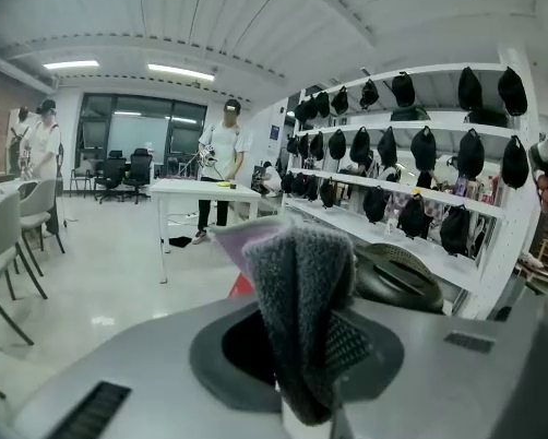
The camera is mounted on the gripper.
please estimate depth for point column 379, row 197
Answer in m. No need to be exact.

0.9 m.

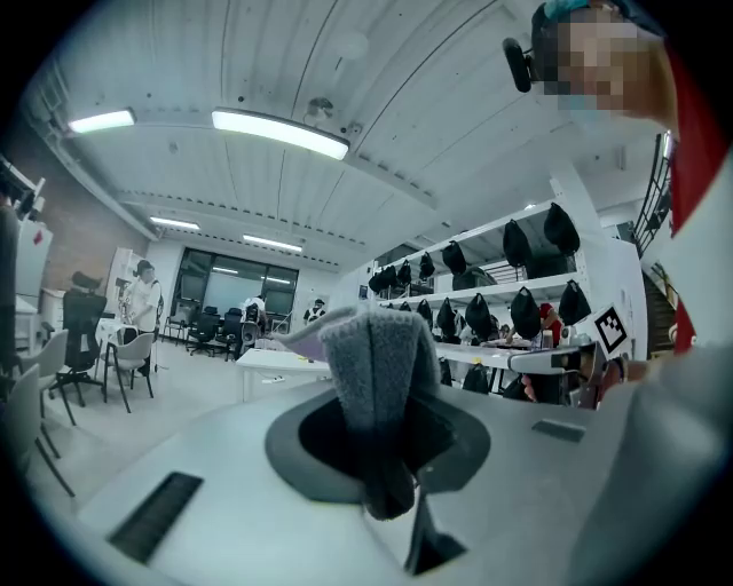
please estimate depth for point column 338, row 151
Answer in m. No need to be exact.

1.2 m.

